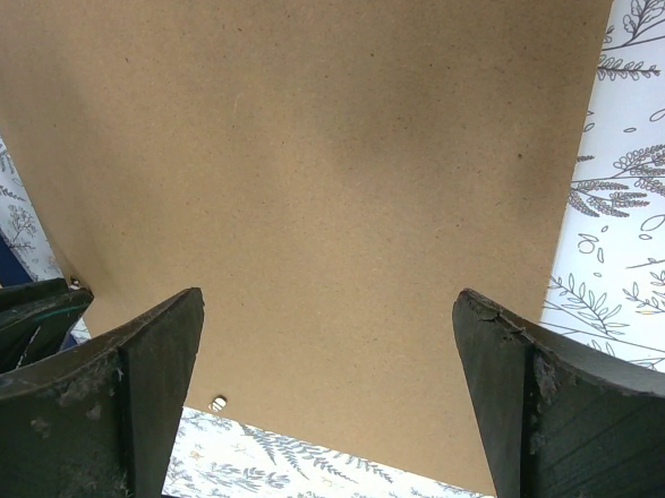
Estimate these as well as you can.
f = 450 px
Between the surface at <276, 496> and the surface at <240, 62>, the one lying at greater depth is the surface at <276, 496>.
Of the two, the surface at <542, 134> and the surface at <322, 273>, the one nearest the camera is the surface at <542, 134>.
Comparing the surface at <27, 481> with the surface at <484, 309>, the nearer to the camera is the surface at <27, 481>.
The surface at <76, 13> has a depth from the camera of 7.9 in.
Measured in 3D, the distance from the surface at <27, 481> to the surface at <276, 496> is 14.0 in.
